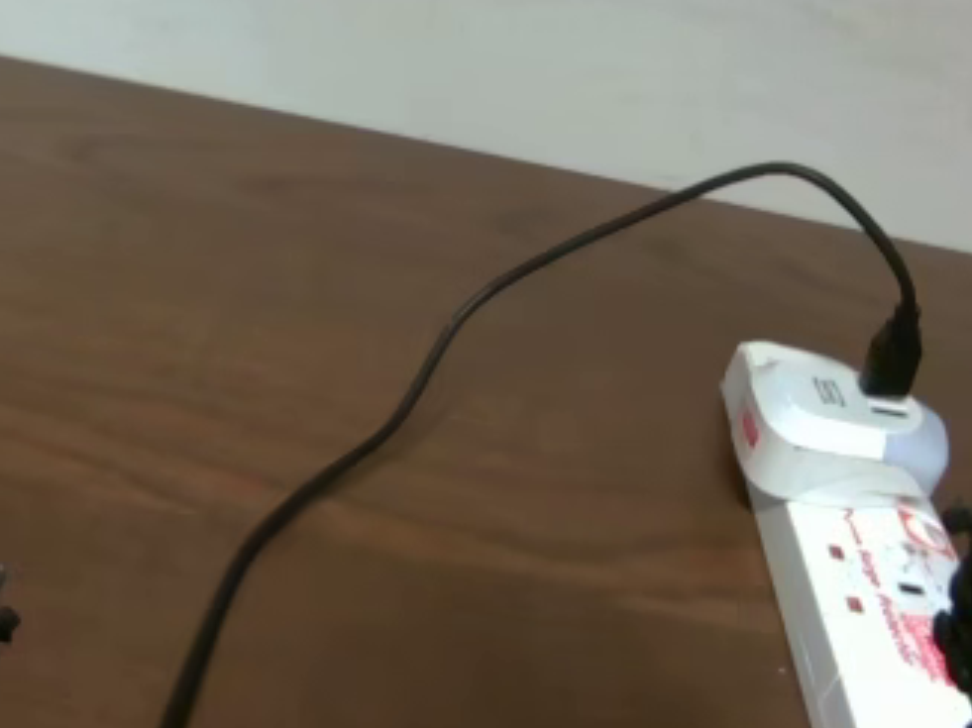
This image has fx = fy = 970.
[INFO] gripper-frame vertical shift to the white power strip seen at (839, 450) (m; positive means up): -0.116
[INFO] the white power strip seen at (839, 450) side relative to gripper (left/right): right
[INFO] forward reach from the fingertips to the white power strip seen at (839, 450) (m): 0.203
